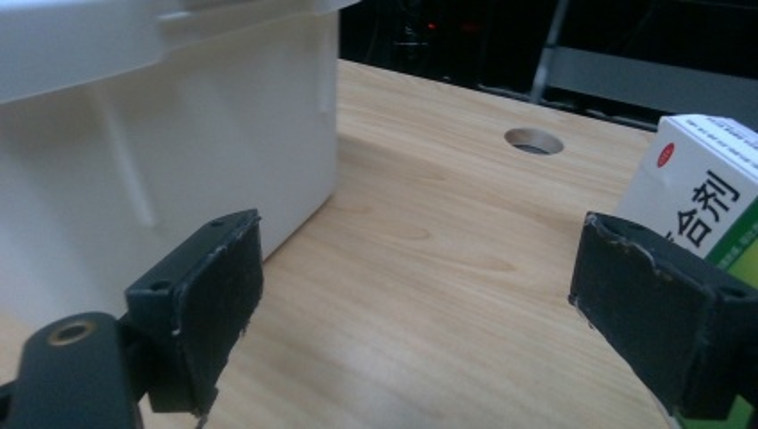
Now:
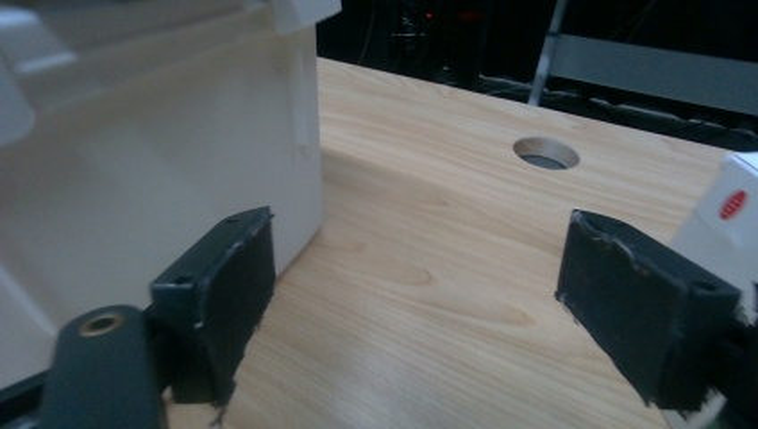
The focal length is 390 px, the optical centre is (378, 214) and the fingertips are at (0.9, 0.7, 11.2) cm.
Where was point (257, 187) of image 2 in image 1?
[285, 148]
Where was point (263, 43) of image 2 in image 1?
[300, 22]
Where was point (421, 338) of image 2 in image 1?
[419, 278]
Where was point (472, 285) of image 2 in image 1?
[464, 240]
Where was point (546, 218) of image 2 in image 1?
[531, 193]
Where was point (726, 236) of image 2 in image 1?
[661, 180]
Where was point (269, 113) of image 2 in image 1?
[300, 80]
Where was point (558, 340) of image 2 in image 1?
[535, 283]
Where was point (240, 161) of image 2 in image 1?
[276, 118]
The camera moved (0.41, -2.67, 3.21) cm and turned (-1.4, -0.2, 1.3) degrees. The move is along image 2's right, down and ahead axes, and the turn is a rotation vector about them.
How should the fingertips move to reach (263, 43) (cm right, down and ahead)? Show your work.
Same point in image 1: (300, 22)
Lens distortion: small
With the camera's turn undone = (300, 22) rotated by (1.4, 0.2, -1.3) degrees = (296, 12)
Disparity in x = 296 - 263 = 33 px
Pixels from centre = 296 - 378 = -82 px
Depth = (focal length × move right - pixels from centre × move ahead) / disparity = (390 × 0.41 - (-82) × 3.21) / 33 = (159.9 - (-263.22)) / 33 = 423.12 / 33 = 12.8 cm
Right of the camera = (x - centre x) × depth / focal length = (263 - 378) × 12.8 / 390 = -3.8 cm
Down from the camera = (y - centre y) × depth / focal length = (43 - 214) × 12.8 / 390 = -5.6 cm
From the fingertips = (right, down, depth) - fingertips = (-3.8, -5.6, 12.8) - (0.9, 0.7, 11.2) = (-4.7, -6.3, 1.6) cm
Would the fingertips close on that exact spot? no
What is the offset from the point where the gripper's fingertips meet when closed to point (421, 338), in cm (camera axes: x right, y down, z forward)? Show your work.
Same point in image 1: (419, 278)
Lens distortion: small
With the camera's turn undone = (419, 278) rotated by (1.4, 0.2, -1.3) degrees = (422, 267)
Disparity in y = 267 - 338 = -71 px
Pixels from centre = 267 - 214 = 53 px
Depth = (focal length × move down - pixels from centre × move ahead) / disparity = (390 × (-2.67) - 53 × 3.21) / (-71) = (-1041.3 - 170.13) / (-71) = -1211.43 / (-71) = 17.1 cm
Right of the camera = (x - centre x) × depth / focal length = (421 - 378) × 17.1 / 390 = 1.9 cm
Down from the camera = (y - centre y) × depth / focal length = (338 - 214) × 17.1 / 390 = 5.4 cm
From the fingertips = (right, down, depth) - fingertips = (1.9, 5.4, 17.1) - (0.9, 0.7, 11.2) = (1.0, 4.7, 5.9) cm
Would the fingertips close on that exact spot? no
